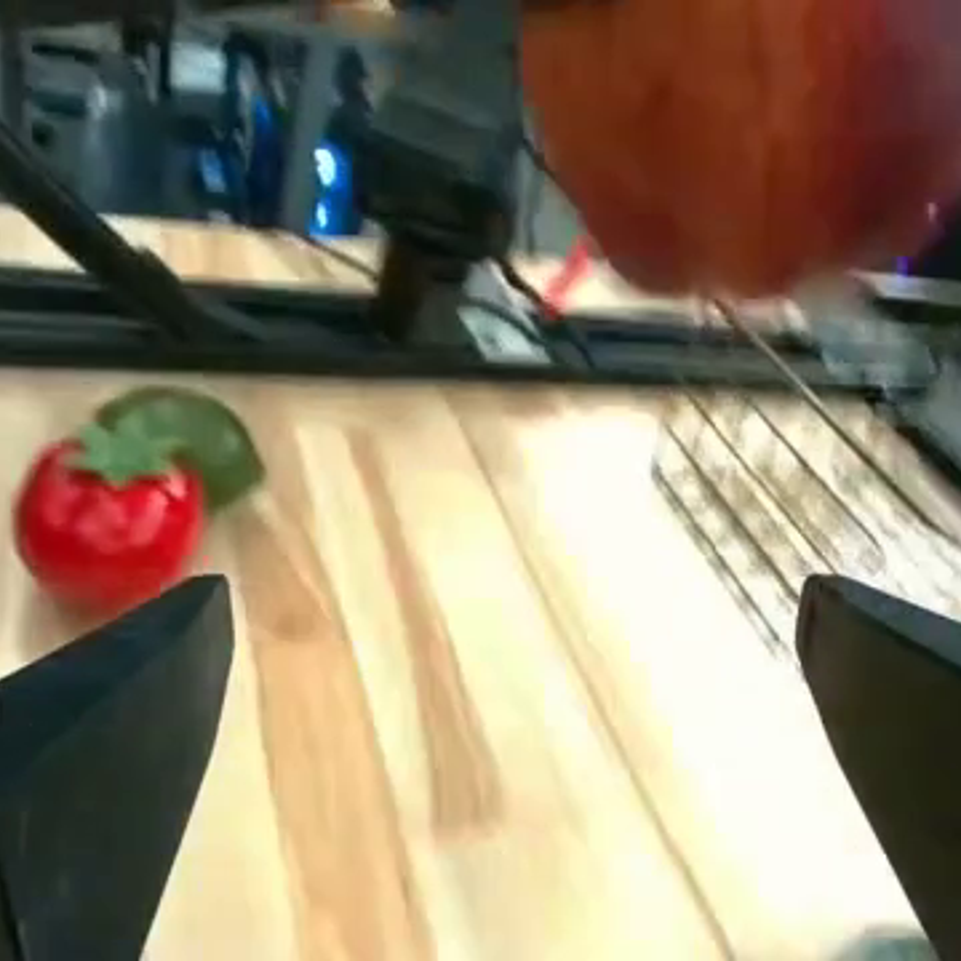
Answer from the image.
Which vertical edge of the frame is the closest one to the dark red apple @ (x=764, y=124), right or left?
right
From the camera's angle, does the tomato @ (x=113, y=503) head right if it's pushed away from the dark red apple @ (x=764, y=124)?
no
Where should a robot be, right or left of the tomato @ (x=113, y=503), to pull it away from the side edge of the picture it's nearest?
right
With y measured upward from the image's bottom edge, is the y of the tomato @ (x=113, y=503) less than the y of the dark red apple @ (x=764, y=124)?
yes
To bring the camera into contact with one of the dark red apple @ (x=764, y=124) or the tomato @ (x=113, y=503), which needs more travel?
the tomato
